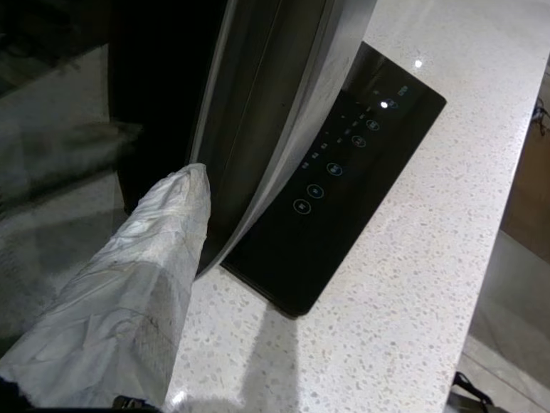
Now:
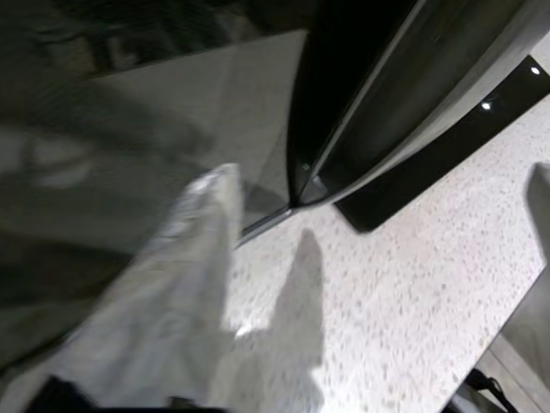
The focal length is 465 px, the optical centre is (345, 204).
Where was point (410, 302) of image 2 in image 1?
[364, 373]
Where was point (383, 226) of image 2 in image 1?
[318, 302]
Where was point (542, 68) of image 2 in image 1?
[428, 86]
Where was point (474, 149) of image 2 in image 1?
[387, 189]
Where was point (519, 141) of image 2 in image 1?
[426, 166]
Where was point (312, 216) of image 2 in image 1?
[243, 315]
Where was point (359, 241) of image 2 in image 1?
[298, 325]
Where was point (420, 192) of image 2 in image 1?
[346, 253]
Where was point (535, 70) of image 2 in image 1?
[423, 91]
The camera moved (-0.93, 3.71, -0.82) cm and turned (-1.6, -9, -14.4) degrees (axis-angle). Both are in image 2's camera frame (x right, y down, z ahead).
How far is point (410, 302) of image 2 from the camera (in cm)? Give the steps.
Match in image 1: (364, 373)
Lens distortion: small
With the camera's turn undone = (364, 373) rotated by (1.6, 9, 14.4) degrees = (395, 369)
Parallax in y = 369 - 302 = 67 px
Pixels from centre = 369 - 204 = 165 px
Depth = (focal length * move down - pixels from centre * move ahead) / parallax = (465 * 3.71 - 165 * (-0.82)) / 67 = (1725.15 - (-135.3)) / 67 = 1860.45 / 67 = 27.8 cm
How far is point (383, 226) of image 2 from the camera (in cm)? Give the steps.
Match in image 1: (318, 302)
Lens distortion: small
With the camera's turn undone = (318, 302) rotated by (1.6, 9, 14.4) degrees = (369, 288)
Parallax in y = 288 - 226 = 62 px
Pixels from centre = 288 - 204 = 84 px
Depth = (focal length * move down - pixels from centre * move ahead) / parallax = (465 * 3.71 - 84 * (-0.82)) / 62 = (1725.15 - (-68.88)) / 62 = 1794.03 / 62 = 28.9 cm
